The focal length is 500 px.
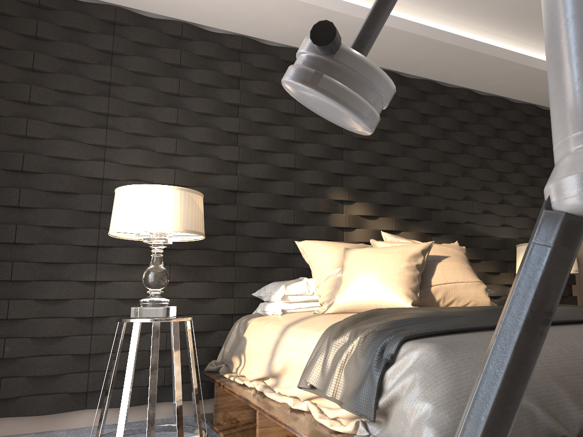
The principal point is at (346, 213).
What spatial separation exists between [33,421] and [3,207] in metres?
1.15

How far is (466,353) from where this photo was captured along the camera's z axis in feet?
4.59

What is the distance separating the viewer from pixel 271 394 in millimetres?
2158

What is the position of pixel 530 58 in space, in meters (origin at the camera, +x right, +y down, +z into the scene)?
(1.47, -1.24, 4.00)

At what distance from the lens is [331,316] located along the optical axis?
2421mm

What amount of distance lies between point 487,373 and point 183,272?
3.01m

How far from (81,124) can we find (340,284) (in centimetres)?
177

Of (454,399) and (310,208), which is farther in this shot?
(310,208)

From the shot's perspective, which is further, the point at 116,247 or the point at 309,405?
the point at 116,247

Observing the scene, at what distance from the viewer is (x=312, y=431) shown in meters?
1.65

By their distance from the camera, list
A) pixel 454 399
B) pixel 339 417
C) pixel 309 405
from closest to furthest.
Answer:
pixel 454 399 → pixel 339 417 → pixel 309 405

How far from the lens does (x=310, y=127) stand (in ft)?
11.9

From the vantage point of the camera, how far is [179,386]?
7.61ft

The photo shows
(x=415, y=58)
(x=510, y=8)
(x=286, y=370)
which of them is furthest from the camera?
(x=415, y=58)

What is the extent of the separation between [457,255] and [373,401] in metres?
1.55

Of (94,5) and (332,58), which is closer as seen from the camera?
(332,58)

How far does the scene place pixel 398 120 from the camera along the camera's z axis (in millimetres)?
4000

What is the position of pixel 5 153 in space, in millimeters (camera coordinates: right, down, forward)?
(-1859, -328, 2729)

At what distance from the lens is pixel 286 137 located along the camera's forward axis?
3.52 m

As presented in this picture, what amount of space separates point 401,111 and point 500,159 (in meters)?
1.11

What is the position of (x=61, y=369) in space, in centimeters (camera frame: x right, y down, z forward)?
(-153, 84, 269)

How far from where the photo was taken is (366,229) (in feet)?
12.1

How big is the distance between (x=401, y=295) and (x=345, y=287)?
0.98 feet
